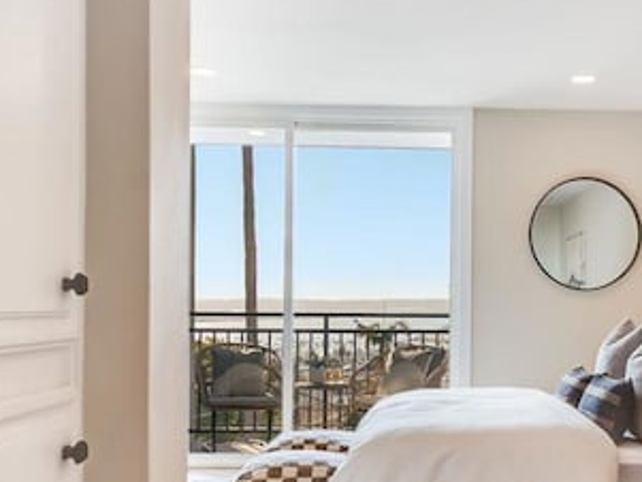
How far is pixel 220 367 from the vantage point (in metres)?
5.61

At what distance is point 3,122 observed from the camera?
977mm

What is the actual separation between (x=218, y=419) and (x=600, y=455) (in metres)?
3.96

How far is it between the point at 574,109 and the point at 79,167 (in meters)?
4.37

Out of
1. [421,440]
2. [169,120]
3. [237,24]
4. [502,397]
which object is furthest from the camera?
[237,24]

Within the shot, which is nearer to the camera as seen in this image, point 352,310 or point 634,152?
point 634,152

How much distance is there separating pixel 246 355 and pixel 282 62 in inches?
93.6

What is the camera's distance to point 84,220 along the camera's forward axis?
47.5 inches

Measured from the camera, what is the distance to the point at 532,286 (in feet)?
15.8

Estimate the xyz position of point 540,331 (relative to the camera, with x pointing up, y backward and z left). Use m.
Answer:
(-0.64, -4.76, -1.58)

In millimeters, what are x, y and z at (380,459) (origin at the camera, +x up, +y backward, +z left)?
(-769, -2362, -208)

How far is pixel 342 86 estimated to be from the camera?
183 inches

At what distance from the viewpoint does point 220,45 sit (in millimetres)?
4063

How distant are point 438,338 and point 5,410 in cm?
493

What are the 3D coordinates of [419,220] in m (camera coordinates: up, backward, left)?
(0.16, -5.51, -0.79)

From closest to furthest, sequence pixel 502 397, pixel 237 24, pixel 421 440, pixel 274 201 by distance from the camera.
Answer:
pixel 421 440
pixel 502 397
pixel 237 24
pixel 274 201

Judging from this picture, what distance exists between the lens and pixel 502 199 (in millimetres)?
4909

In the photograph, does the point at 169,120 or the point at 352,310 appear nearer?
the point at 169,120

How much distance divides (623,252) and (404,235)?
1738 mm

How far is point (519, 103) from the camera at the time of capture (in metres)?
4.81

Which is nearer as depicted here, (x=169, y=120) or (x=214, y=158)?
(x=169, y=120)

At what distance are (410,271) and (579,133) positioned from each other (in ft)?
5.59

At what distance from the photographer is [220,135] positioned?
5.36 m
